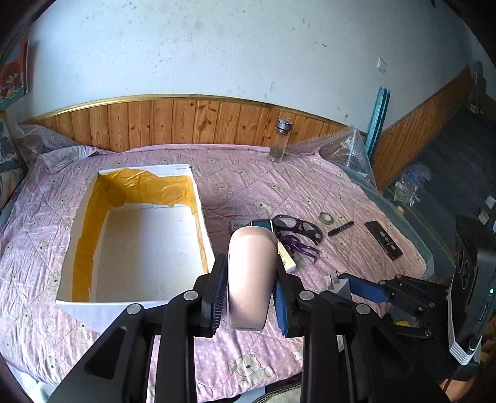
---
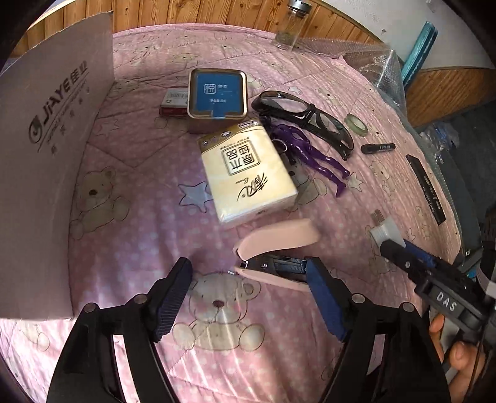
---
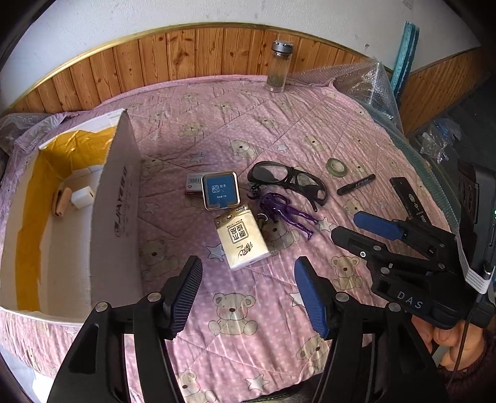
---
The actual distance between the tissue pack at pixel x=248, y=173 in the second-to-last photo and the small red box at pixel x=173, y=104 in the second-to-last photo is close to 5 inches.
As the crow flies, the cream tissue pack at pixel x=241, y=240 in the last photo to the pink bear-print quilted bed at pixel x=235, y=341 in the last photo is 5 inches.
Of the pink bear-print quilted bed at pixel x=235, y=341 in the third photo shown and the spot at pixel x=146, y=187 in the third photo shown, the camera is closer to the pink bear-print quilted bed at pixel x=235, y=341 in the third photo shown.
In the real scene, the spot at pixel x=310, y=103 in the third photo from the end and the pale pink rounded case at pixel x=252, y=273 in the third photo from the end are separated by 37 inches, point to point.
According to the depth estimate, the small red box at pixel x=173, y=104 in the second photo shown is 6 inches from the camera.
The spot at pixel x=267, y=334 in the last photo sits 8 inches from the camera.
